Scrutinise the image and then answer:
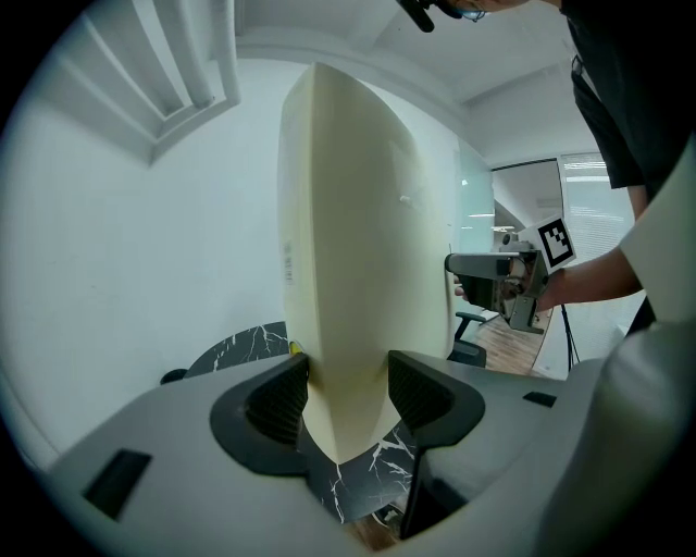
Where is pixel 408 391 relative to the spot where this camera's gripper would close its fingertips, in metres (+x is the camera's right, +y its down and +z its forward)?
(0.023, 0.007, -0.039)

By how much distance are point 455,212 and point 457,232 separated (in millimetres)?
215

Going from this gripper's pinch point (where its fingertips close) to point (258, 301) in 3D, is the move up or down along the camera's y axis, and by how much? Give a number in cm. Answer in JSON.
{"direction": "down", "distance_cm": 13.0}

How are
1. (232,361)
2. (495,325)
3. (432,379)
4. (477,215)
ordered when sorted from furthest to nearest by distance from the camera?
(495,325), (477,215), (232,361), (432,379)

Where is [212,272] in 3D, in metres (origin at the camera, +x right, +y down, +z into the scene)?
(-0.831, -0.007, 0.838)

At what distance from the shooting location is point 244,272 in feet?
3.004

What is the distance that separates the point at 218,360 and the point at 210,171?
1.043 metres

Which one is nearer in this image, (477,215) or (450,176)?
(450,176)

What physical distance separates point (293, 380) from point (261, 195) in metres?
1.085

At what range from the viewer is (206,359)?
17.36 inches

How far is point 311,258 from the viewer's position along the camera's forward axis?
3.21 inches

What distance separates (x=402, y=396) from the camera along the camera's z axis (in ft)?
0.243

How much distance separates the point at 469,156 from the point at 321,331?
8.441ft

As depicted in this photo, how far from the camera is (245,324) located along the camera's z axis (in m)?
0.961

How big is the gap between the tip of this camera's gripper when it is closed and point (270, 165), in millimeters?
1150

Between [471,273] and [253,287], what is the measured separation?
108.2 centimetres

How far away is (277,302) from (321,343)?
3.476 feet

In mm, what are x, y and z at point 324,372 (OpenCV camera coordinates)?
(-13, 53, 79)

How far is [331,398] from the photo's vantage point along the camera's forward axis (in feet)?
0.254

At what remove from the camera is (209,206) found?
76.7cm

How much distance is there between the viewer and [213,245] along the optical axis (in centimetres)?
81.8

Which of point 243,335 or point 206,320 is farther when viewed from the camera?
point 206,320

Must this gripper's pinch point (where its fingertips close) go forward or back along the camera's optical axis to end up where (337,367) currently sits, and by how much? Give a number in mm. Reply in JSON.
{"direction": "back", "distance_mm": 26}

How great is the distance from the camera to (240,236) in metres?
0.874

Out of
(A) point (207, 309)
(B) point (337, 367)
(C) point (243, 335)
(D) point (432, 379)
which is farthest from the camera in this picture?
(A) point (207, 309)

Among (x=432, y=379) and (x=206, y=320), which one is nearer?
(x=432, y=379)

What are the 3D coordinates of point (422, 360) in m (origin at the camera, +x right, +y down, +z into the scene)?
(0.039, 0.045, 0.075)
